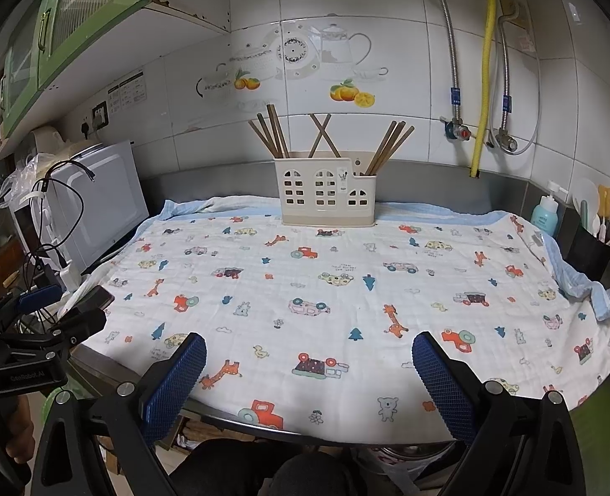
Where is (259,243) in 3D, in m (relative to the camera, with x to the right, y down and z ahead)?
(-0.086, -0.008, 0.480)

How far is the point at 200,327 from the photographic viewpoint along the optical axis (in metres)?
0.306

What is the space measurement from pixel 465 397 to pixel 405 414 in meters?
0.175

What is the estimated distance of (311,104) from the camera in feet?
1.726

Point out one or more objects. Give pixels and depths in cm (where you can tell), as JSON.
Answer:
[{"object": "cream utensil holder", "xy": [326, 189], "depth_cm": 48.1}, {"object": "cloth", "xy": [349, 292], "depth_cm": 34.7}, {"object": "blue bottle", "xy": [544, 217]}]

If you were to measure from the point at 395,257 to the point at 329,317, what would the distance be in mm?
174

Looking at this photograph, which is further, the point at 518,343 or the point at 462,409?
the point at 518,343

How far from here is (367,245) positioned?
1.466 ft

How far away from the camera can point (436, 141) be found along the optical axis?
517mm

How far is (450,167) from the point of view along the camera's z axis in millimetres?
521

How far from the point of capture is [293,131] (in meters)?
0.567

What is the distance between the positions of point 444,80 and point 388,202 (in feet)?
1.122

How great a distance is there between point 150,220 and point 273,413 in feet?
2.065

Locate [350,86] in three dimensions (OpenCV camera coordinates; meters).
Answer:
(0.101, -0.364, 0.490)

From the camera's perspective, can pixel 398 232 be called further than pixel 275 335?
Yes

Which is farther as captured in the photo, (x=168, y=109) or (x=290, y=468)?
(x=168, y=109)

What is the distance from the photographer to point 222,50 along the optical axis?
46.9 centimetres

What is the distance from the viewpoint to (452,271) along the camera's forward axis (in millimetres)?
368
